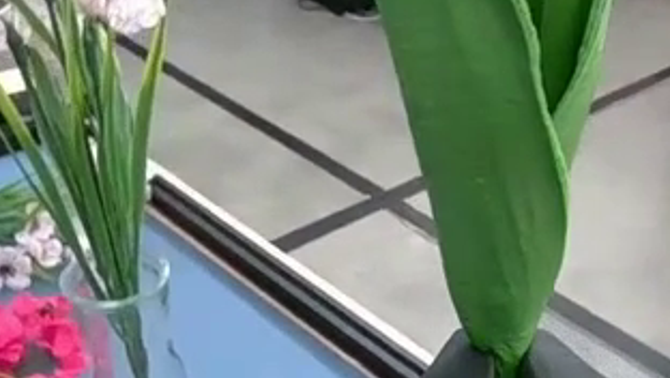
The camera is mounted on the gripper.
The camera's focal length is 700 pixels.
Depth check: which is nearer the camera, the spot at 207,192 or the spot at 366,93?
Answer: That would be the spot at 207,192.
Which of the spot at 346,117 and the spot at 232,306 is the camera farther from?
Answer: The spot at 346,117 is the farther one.
Farther one, the spot at 608,239 or the spot at 207,306?
Answer: The spot at 608,239 lies farther out.
camera to the spot at 275,190 distance pls
Answer: The spot at 275,190 sits about 2.2 metres away.
